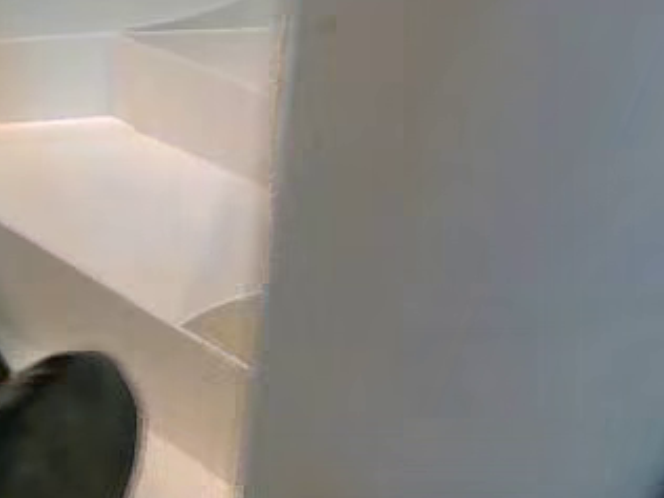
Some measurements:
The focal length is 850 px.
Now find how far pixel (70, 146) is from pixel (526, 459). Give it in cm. 32.5
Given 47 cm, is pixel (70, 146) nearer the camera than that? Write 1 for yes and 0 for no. 1
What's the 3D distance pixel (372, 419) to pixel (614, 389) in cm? 1.8
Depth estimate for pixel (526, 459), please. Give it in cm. 6.8
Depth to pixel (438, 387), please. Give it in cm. 6.5
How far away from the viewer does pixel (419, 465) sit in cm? 6.9
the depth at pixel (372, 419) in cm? 6.8
